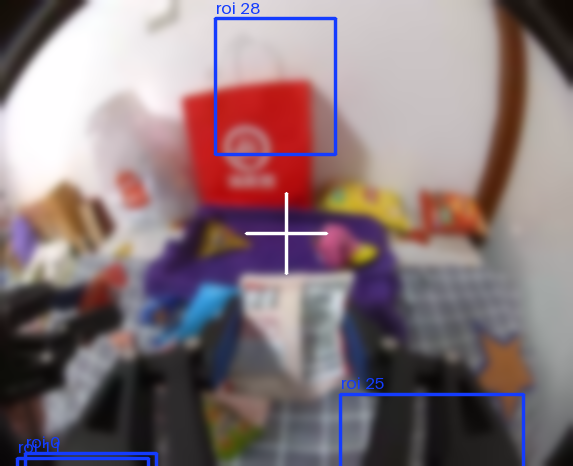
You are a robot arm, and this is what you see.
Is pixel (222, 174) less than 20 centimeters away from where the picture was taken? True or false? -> False.
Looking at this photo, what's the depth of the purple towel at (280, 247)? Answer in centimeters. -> 38
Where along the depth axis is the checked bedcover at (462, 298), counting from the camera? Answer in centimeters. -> 27
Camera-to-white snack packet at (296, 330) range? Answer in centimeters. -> 10
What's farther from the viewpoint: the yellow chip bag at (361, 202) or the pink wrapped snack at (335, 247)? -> yellow chip bag
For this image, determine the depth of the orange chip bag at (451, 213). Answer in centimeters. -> 39
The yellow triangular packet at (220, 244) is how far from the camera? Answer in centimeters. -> 35
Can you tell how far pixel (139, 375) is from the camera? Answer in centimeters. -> 5
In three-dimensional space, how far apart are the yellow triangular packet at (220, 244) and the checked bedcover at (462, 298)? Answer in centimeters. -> 41
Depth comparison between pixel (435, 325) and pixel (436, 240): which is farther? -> pixel (436, 240)
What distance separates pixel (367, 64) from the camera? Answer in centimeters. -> 30
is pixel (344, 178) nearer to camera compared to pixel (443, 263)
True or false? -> False.
